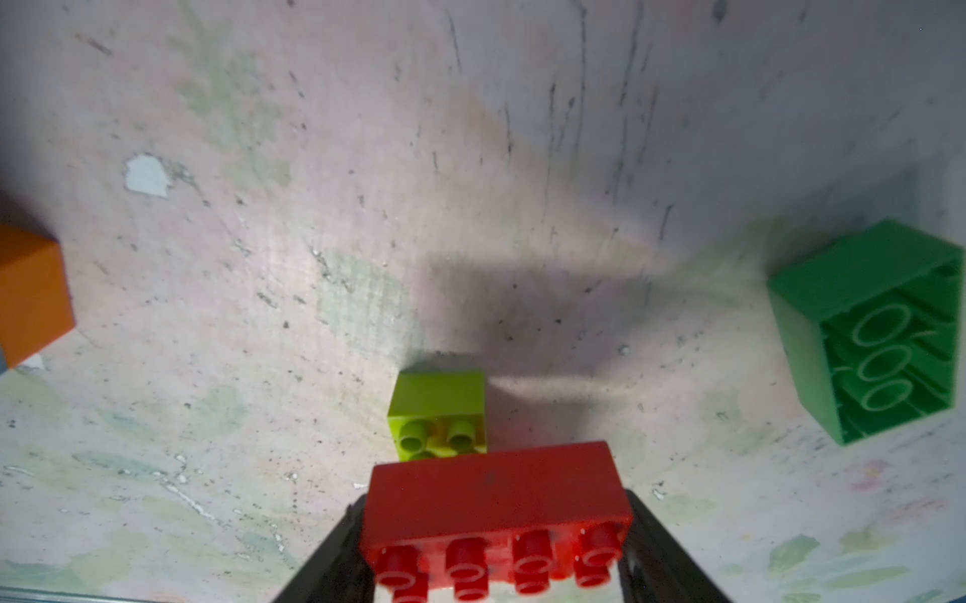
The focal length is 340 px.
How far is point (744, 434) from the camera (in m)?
0.149
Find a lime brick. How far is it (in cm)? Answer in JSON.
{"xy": [436, 403], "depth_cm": 11.4}
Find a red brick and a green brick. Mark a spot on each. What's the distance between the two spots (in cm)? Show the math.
Red brick: at (496, 501), depth ≈ 7.8 cm
Green brick: at (861, 322), depth ≈ 9.0 cm
Difference across the image ≈ 10.4 cm
Depth difference = 9.0 - 7.8 = 1.2 cm
Distance = √(difference across the image² + depth difference²) = √(10.4² + 1.2²) = 10.5 cm
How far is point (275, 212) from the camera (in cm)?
9.4
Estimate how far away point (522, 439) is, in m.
0.148
